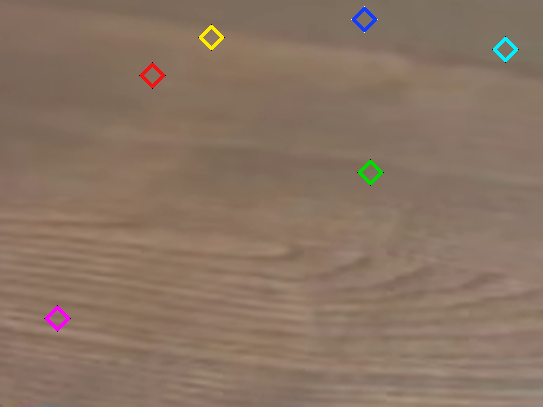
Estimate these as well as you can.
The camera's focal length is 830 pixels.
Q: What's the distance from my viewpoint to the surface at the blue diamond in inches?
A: 24.2 inches
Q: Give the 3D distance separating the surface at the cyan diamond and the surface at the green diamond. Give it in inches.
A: 7.6 inches
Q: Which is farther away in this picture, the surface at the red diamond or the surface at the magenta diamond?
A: The surface at the red diamond
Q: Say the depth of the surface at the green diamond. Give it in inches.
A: 18.6 inches
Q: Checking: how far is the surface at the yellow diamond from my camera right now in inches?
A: 25.0 inches
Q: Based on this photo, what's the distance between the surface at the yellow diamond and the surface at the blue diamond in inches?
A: 4.5 inches
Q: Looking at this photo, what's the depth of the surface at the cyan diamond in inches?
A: 23.4 inches
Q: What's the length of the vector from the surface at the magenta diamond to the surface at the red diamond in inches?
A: 9.4 inches
